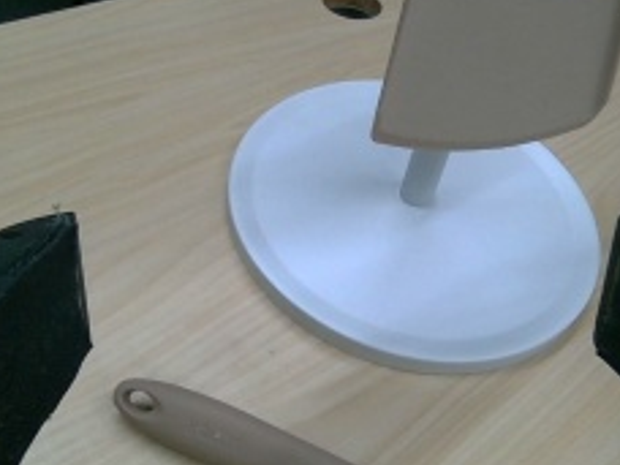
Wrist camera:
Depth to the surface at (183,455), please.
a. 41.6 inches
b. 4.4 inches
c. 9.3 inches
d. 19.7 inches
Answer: c
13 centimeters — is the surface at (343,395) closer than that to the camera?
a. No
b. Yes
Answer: a
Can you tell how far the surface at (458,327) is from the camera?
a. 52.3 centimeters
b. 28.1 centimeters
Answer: b
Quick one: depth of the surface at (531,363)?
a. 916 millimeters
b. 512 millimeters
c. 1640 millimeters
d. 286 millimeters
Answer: d
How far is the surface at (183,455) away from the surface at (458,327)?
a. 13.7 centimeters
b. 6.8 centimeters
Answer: a
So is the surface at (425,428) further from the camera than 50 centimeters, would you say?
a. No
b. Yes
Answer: a
